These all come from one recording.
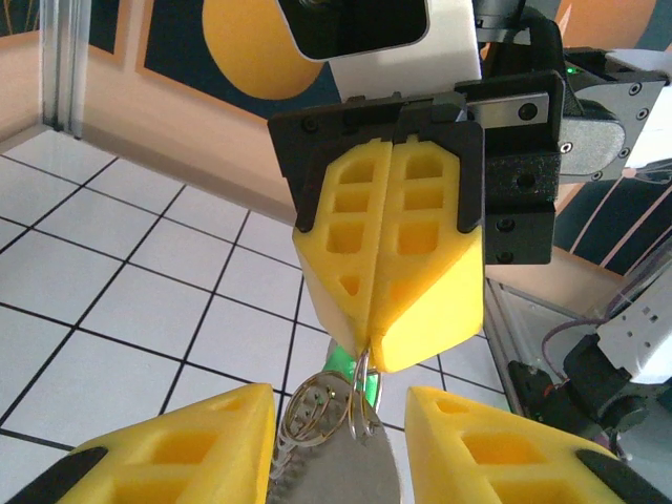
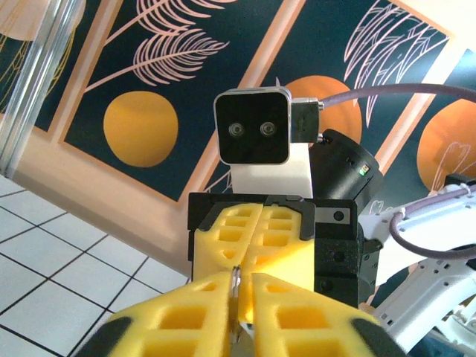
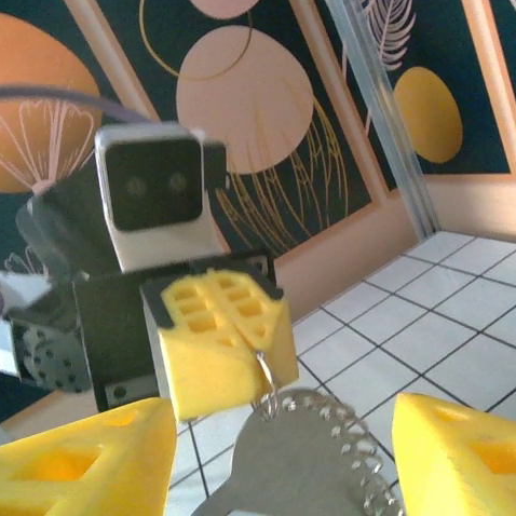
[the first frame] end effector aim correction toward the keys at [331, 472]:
0.2 cm to the left; 1.9 cm down
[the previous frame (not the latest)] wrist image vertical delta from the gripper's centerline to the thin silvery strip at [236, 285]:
0.6 cm up
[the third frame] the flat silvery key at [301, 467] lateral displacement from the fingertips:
0.7 cm to the right
